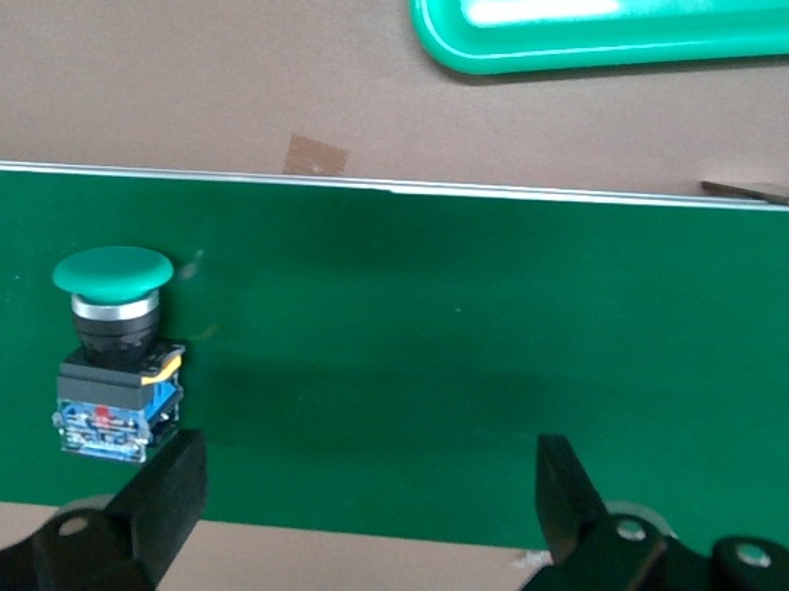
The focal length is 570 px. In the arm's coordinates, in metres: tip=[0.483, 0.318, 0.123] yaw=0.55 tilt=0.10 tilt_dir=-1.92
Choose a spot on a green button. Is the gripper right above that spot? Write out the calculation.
Green button: pixel (113, 350)
Where the gripper would land: (397, 366)
Offset right in the picture: about -0.102 m
Offset up in the picture: about 0.013 m
Picture right, in the arm's axes = (cos(yaw), sin(yaw)) = (cos(0.55), sin(0.55)) = (0.853, 0.523)
Picture up, in the arm's axes = (-sin(yaw), cos(yaw)) = (-0.523, 0.853)
Move = offset right * picture right + offset up * picture up = -0.102 * (0.853, 0.523) + 0.013 * (-0.523, 0.853) = (-0.094, -0.042) m
Target = tip + move = (0.483, 0.318) + (-0.094, -0.042) = (0.389, 0.276) m
Distance to move = sqrt((-0.094)^2 + (-0.042)^2) = 0.103 m
Lined up (within 0.02 m)? 0.103 >= 0.02, so no
